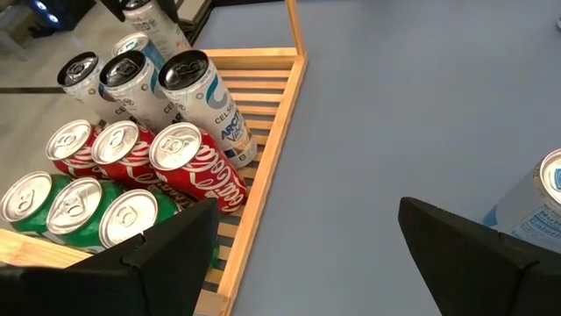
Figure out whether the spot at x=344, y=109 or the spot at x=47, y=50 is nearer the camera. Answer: the spot at x=344, y=109
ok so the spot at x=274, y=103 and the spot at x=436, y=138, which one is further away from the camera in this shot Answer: the spot at x=274, y=103
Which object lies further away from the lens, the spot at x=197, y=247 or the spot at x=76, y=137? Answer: the spot at x=76, y=137
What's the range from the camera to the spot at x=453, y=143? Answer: approx. 34.1 centimetres
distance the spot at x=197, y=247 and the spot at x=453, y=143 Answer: approx. 34.7 centimetres
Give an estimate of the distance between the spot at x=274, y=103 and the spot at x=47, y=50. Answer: approx. 285.2 centimetres
